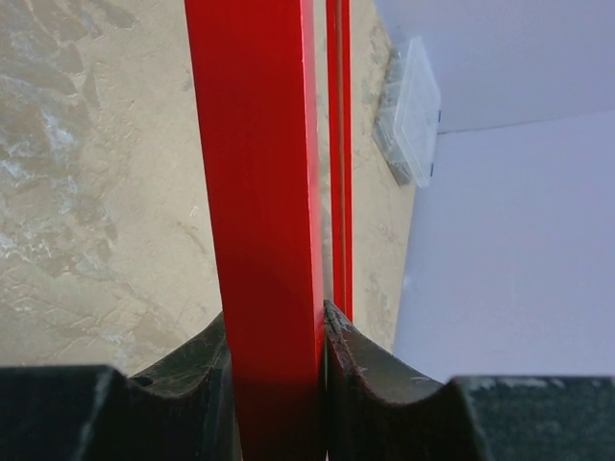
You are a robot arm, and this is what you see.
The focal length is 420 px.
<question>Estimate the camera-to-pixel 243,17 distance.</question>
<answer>70mm</answer>
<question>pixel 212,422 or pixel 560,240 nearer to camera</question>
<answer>pixel 212,422</answer>
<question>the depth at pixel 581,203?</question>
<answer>664mm</answer>
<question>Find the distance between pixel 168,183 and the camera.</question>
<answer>284mm</answer>
